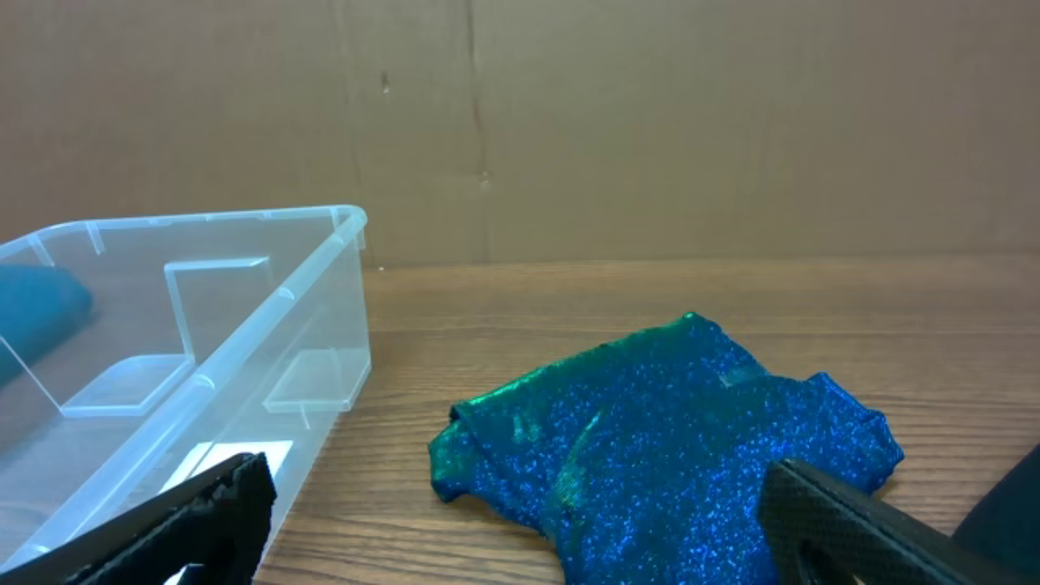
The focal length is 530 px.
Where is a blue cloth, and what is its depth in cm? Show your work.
Location: (615, 449)
Opposite edges: (431, 448), (899, 448)
Span in pixels = 899 − 431 = 468 px
True span ≈ 27.1 cm
Depth = focal length × true span ÷ span in pixels = 530 × 27.1 ÷ 468 = 30.7 cm
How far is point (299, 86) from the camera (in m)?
0.582
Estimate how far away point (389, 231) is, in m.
0.644
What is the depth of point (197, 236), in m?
0.434
